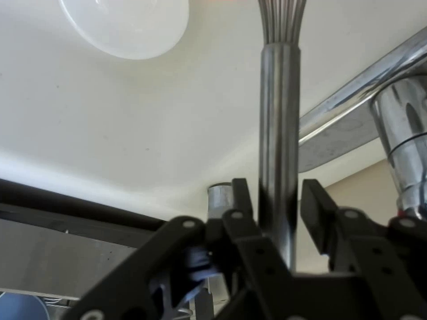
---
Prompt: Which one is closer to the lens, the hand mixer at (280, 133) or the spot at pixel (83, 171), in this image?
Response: Pretty sure it's the hand mixer at (280, 133).

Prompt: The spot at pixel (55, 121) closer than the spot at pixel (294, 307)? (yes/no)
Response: no

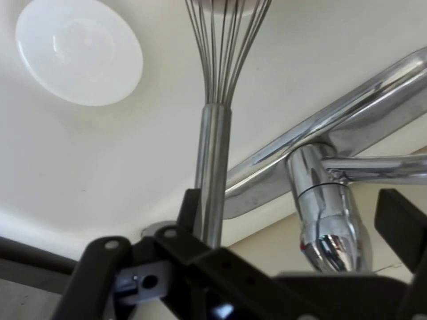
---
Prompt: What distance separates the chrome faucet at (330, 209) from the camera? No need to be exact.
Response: It's 24 centimetres away.

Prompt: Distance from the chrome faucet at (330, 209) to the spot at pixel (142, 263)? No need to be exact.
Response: The distance is about 17 centimetres.

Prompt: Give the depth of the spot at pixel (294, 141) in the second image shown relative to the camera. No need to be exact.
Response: Maybe 29 centimetres.

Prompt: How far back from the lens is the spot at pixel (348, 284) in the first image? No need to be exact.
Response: Depth: 9 centimetres.

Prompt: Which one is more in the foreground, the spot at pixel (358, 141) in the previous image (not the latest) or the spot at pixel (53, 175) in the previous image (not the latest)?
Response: The spot at pixel (358, 141) in the previous image (not the latest), by the look of it.

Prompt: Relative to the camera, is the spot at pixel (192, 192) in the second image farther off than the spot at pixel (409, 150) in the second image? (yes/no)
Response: no

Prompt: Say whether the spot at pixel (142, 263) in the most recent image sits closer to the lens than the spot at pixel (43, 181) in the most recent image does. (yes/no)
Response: yes

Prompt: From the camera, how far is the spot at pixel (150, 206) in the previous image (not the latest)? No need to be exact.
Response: Around 41 centimetres.

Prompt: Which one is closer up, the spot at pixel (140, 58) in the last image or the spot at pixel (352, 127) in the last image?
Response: I'd say the spot at pixel (352, 127) in the last image.

